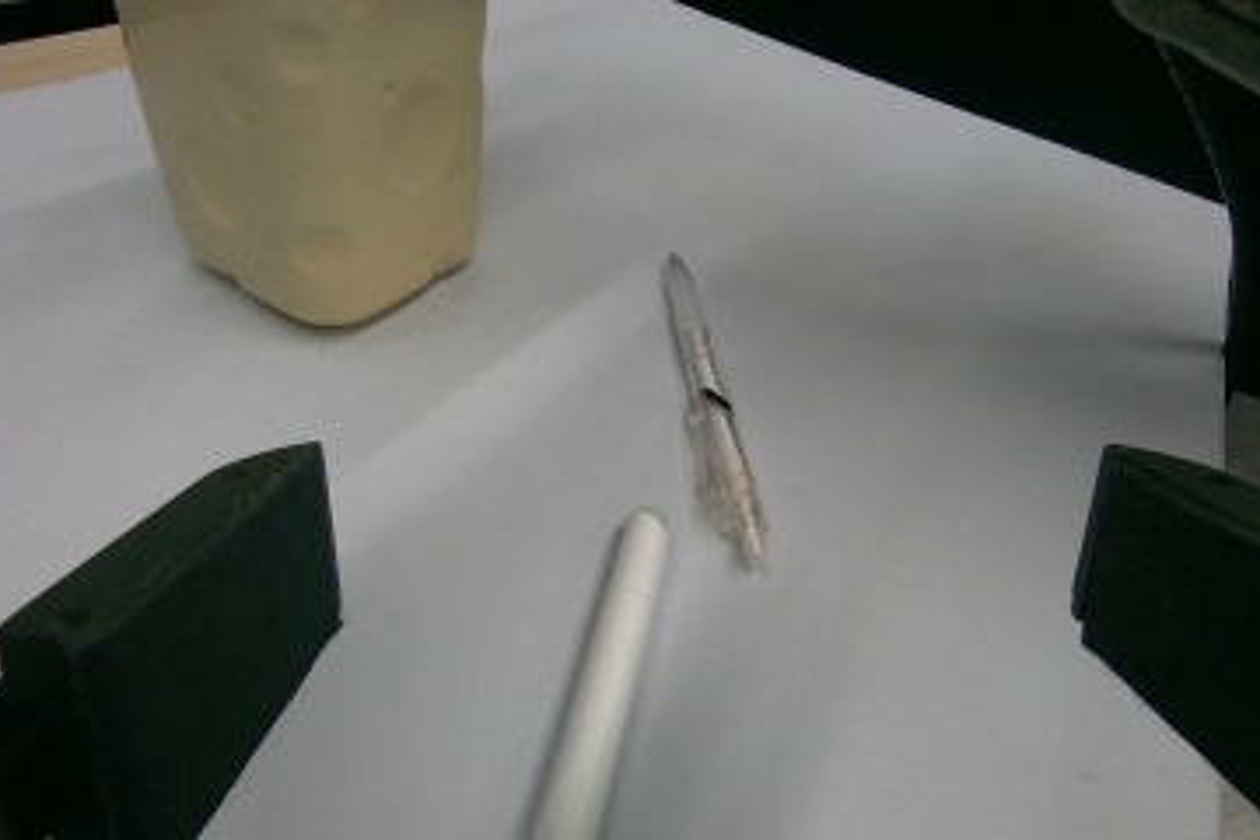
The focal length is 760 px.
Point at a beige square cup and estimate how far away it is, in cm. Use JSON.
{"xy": [309, 96], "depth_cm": 19.5}
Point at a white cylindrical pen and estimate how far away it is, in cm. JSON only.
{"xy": [603, 719], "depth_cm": 17.2}
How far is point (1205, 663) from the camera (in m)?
0.067
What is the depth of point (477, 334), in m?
0.271
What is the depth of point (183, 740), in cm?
6.3
